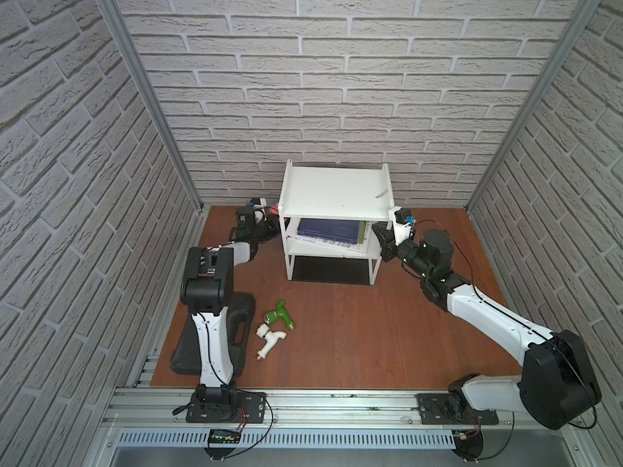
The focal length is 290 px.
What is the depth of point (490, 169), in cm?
109.0
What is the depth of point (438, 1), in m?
0.718
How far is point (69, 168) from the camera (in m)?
0.616
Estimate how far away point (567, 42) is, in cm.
76.1
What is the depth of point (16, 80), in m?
0.499
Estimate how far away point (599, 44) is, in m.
0.692
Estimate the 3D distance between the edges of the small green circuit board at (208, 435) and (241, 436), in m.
0.085
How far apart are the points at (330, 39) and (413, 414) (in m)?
1.033
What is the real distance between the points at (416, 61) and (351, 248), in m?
0.573
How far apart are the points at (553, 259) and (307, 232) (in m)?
0.717
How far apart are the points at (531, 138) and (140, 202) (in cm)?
124.0
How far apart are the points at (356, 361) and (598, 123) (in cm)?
86.8
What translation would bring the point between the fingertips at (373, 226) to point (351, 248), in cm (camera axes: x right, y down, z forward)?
-5.4, 6.7, 6.1
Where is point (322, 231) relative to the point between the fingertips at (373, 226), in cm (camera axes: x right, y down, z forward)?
-14.2, 1.6, 7.3
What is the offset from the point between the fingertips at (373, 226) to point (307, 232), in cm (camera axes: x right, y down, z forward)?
-18.9, 1.7, 7.5
